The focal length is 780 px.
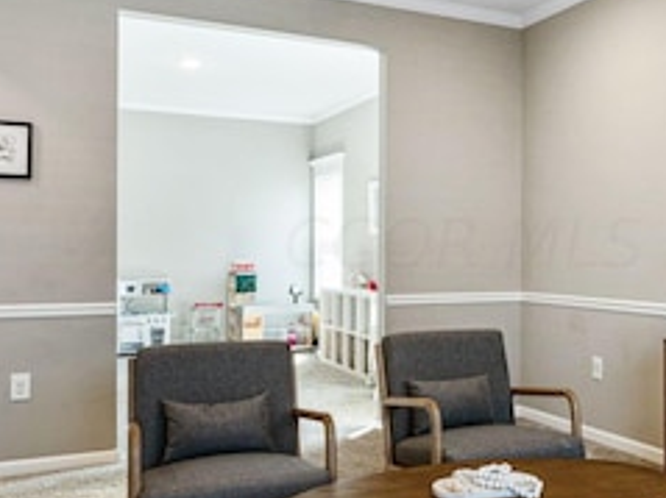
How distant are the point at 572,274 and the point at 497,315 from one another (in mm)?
663

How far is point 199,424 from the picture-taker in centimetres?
298

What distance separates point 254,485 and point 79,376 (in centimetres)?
201

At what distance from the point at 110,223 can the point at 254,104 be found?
4422 millimetres

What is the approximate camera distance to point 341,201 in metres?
8.53

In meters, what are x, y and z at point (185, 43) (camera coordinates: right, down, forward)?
(-1.06, -1.57, 6.15)

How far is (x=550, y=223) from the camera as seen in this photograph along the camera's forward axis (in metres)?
4.92

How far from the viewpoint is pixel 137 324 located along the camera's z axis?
28.4 feet

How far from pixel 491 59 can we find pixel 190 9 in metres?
1.97

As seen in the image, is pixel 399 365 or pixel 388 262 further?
pixel 388 262

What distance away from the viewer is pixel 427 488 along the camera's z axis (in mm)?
2436

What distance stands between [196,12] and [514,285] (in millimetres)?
2631

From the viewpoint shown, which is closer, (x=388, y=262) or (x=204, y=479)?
(x=204, y=479)

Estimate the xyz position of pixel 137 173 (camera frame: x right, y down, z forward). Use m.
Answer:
(-2.04, -0.83, 8.97)

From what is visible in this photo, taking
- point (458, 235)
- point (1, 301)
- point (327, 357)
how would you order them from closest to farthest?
point (1, 301)
point (458, 235)
point (327, 357)

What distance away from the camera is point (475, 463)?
283 cm

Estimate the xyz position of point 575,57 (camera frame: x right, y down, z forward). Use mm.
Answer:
(1544, -1215, 4685)

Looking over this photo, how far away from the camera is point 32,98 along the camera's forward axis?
4.30 meters

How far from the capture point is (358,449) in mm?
4598

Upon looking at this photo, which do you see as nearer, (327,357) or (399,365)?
(399,365)

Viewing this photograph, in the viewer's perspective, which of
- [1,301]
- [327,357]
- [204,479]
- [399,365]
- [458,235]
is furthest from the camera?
[327,357]

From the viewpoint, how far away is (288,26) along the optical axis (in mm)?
4744

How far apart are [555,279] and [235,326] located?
495 centimetres
